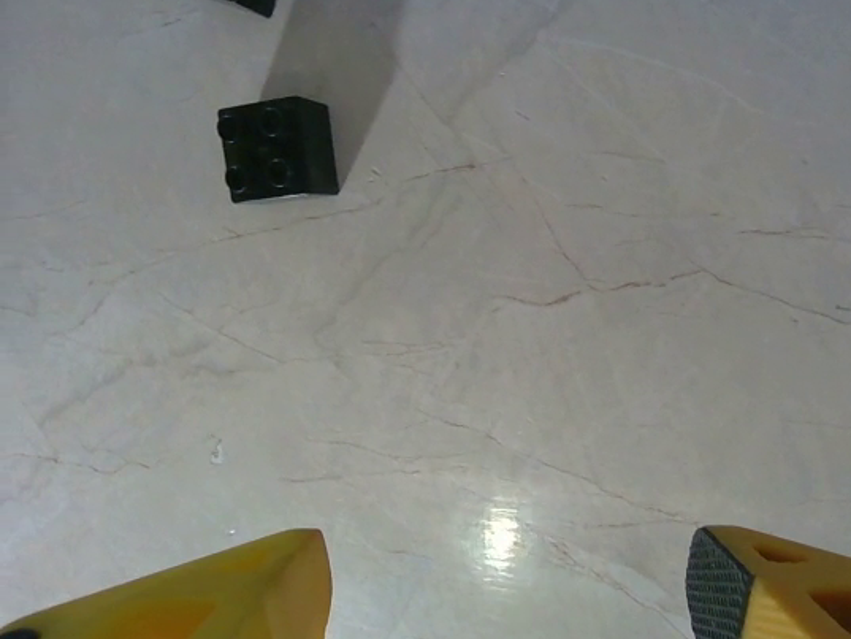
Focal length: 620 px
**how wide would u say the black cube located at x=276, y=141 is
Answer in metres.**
0.035

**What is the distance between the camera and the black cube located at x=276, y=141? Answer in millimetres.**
202

